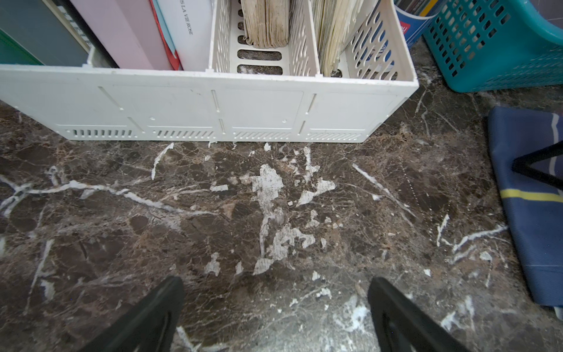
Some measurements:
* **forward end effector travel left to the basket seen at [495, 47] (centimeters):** 18.6
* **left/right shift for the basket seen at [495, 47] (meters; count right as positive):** 0.238
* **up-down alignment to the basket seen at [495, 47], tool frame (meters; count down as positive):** -0.108
